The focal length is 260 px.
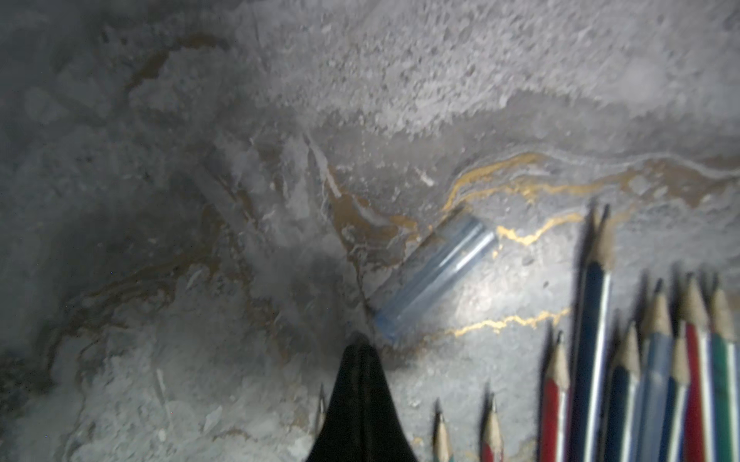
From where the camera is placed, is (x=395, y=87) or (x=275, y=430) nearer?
(x=395, y=87)

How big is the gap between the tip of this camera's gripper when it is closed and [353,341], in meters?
0.008

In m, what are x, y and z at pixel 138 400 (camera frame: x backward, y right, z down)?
(-0.111, -0.097, 0.074)

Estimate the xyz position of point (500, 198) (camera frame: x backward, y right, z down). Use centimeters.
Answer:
(-8.5, 4.5, -0.6)

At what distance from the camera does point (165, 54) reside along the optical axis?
0.285 ft

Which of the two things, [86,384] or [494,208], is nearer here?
[494,208]

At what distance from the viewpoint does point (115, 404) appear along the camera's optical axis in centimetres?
11.3

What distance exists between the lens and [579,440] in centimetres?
9.4

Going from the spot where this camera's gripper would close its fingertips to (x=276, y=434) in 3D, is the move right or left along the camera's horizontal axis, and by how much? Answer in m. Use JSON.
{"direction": "left", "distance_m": 0.037}

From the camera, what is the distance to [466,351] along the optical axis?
9.5 centimetres

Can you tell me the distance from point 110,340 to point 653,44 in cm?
21.5

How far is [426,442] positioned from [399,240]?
78 mm

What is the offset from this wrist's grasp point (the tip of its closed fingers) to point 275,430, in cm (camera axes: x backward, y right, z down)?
(-1.2, -3.7, 3.2)

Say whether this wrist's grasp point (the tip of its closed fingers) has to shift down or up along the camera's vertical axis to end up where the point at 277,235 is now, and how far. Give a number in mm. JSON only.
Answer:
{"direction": "up", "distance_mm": 45}

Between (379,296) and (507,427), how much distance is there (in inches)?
2.73

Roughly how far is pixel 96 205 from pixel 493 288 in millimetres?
150

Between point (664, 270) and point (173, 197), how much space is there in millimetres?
170

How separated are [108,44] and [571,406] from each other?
0.663ft

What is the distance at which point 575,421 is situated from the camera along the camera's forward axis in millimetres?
94

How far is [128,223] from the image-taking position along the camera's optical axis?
3.87 inches

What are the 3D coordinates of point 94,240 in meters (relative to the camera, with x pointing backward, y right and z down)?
(-0.101, -0.106, 0.008)

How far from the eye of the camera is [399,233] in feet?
0.295

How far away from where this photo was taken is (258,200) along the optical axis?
9.2cm

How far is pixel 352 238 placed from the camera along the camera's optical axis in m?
0.092
